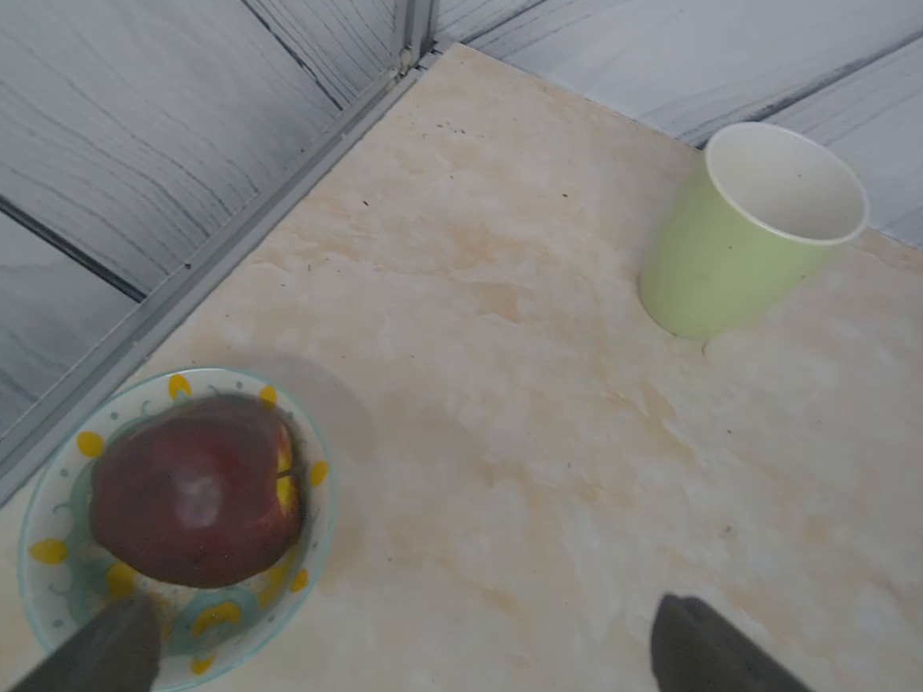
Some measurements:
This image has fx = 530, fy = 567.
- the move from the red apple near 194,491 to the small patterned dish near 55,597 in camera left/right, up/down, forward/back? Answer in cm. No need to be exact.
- left: 5cm; down: 4cm; forward: 0cm
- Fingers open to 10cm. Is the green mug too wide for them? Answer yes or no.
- no
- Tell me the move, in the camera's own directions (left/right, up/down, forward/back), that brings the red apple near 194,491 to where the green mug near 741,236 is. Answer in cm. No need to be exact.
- right: 24cm; up: 9cm; forward: 6cm
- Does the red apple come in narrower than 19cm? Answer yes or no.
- yes
